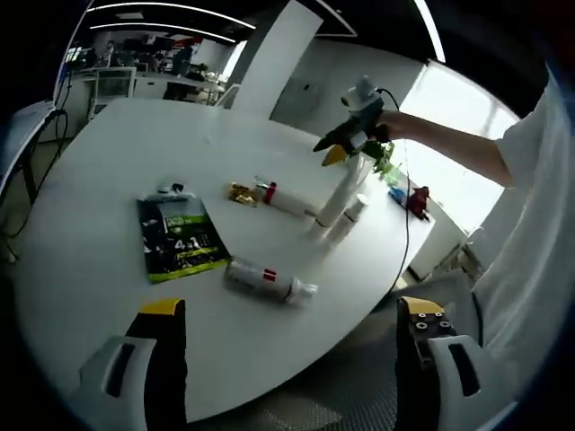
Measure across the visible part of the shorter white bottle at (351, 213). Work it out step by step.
Physical size ≈ 10.6 cm
Edge pixels: (331, 242), (365, 196)
Size in the image = √((365 − 331)² + (242 − 196)²) = 57 px
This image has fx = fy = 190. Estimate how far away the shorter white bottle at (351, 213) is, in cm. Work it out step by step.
Depth = focal length × physical size / size in the image = 190 × 10.6 / 57 = 35.3 cm
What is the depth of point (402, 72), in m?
1.83
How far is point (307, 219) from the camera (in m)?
0.42
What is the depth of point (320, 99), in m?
2.84
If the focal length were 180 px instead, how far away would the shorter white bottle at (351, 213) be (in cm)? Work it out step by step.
Depth = focal length × physical size / size in the image = 180 × 10.6 / 57 = 33.5 cm
